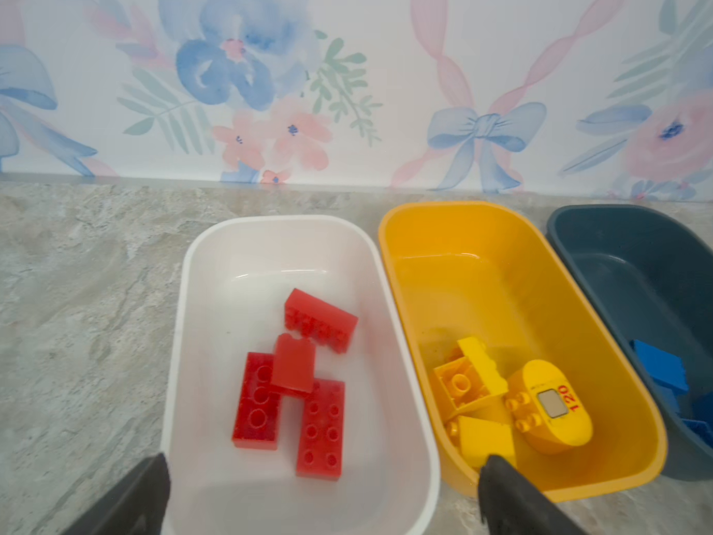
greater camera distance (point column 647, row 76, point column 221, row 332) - Point column 647, row 76
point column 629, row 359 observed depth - 28.2 cm
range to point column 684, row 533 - 27.9 cm
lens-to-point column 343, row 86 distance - 39.7 cm
